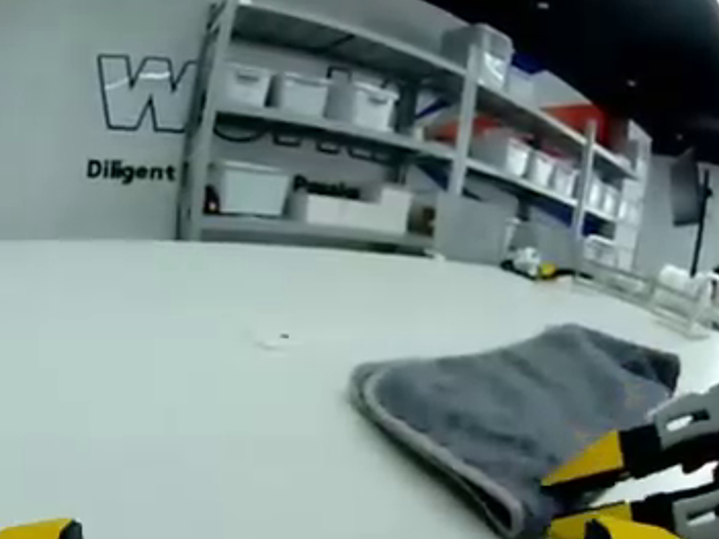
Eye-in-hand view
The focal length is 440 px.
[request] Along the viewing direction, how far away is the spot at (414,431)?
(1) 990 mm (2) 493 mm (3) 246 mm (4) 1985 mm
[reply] (3)
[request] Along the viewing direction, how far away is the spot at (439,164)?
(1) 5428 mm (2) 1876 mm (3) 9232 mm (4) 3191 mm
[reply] (4)
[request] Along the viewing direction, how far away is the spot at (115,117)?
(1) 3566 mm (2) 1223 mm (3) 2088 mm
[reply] (3)
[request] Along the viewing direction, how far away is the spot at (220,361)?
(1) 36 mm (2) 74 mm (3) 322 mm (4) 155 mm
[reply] (3)
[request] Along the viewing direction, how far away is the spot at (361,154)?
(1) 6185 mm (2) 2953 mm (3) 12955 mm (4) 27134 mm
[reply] (2)
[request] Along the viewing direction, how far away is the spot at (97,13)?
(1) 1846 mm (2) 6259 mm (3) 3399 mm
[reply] (1)
